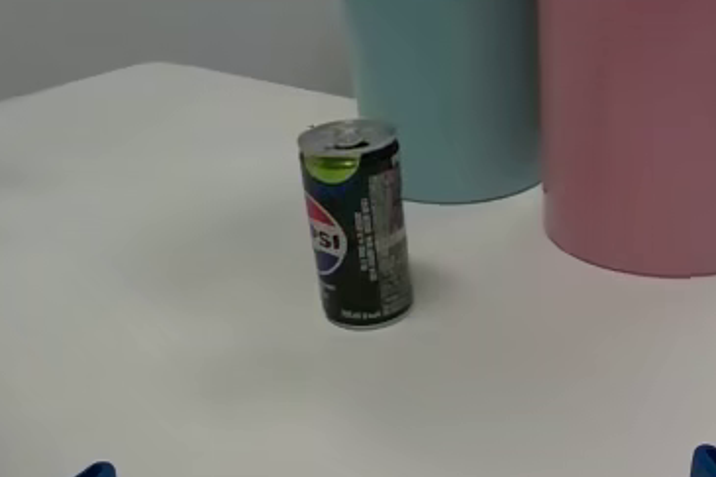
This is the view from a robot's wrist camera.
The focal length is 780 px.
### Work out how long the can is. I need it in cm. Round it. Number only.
11

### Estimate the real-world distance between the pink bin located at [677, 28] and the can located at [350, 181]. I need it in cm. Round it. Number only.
18

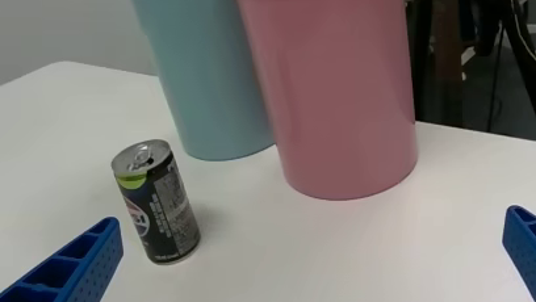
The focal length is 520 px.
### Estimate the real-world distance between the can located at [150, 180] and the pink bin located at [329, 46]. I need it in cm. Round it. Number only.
19

